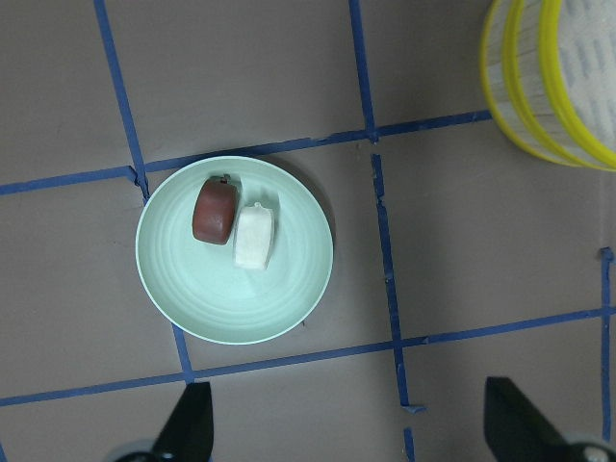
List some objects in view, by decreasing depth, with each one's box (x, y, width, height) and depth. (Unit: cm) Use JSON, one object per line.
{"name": "light green plate", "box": [136, 157, 197, 188], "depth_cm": 48.1}
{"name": "white plastic object", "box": [234, 202, 40, 68], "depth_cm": 42.8}
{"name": "dark red plastic object", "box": [192, 177, 45, 67], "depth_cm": 42.5}
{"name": "yellow and white basket", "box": [480, 0, 136, 170], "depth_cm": 34.1}

